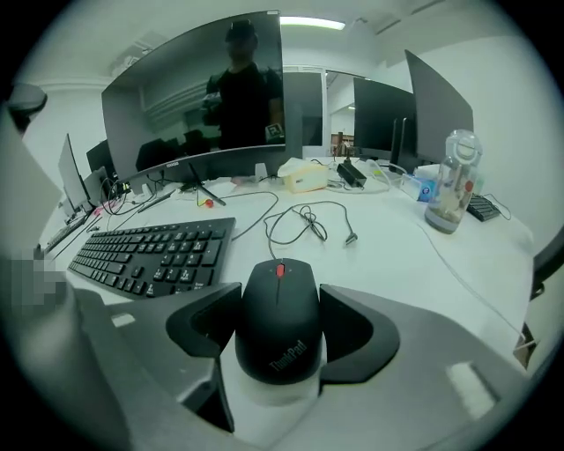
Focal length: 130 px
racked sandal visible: no
depth to the surface at (368, 216): 9.1 inches
the black computer mouse camera depth: 3.2 inches
